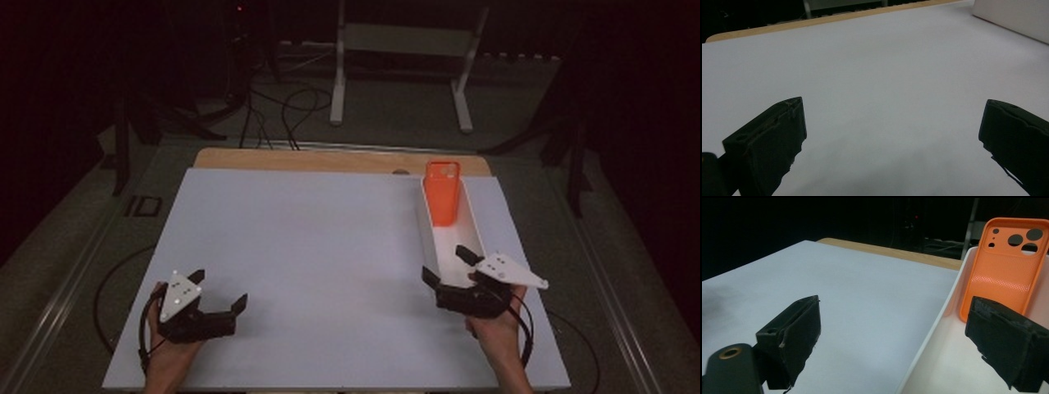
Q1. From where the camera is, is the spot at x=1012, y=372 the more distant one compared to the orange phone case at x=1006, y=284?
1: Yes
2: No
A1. 2: No

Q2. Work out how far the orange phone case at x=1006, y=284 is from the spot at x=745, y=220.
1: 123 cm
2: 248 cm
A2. 1: 123 cm

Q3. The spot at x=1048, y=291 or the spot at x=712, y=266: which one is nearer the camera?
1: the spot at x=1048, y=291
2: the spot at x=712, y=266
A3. 1: the spot at x=1048, y=291

